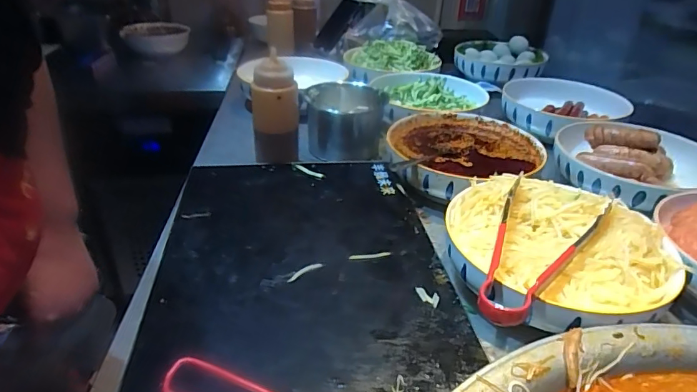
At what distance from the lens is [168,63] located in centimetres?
117.2

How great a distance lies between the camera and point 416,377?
0.359m

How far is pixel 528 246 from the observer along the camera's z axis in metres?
0.462

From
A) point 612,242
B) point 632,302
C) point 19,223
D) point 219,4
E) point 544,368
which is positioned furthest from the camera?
point 219,4

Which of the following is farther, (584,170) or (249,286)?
(584,170)

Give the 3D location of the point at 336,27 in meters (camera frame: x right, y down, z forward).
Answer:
(-0.037, -0.544, 1.432)

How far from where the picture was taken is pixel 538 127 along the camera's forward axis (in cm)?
79.9

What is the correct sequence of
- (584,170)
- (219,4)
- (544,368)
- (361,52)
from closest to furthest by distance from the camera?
(544,368)
(584,170)
(361,52)
(219,4)

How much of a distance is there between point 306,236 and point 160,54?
925 millimetres

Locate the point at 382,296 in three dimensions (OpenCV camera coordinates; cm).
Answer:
(3.4, 9.9, 43.6)

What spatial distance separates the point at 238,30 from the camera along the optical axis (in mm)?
1475

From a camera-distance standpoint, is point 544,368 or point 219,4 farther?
point 219,4

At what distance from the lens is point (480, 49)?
48.50 inches

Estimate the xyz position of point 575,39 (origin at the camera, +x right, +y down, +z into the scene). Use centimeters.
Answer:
(63.7, -43.9, 124.3)

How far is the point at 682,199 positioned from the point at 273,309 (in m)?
0.521

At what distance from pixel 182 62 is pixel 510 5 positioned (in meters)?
0.928

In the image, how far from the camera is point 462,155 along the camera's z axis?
64.8 cm

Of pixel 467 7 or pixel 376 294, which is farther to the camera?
pixel 467 7

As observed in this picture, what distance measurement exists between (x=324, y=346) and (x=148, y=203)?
2.736 feet

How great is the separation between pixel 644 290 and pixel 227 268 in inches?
15.84

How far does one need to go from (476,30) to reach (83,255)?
120.2cm

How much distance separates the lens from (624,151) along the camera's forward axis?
0.662 metres

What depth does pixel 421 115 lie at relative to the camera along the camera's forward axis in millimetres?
744
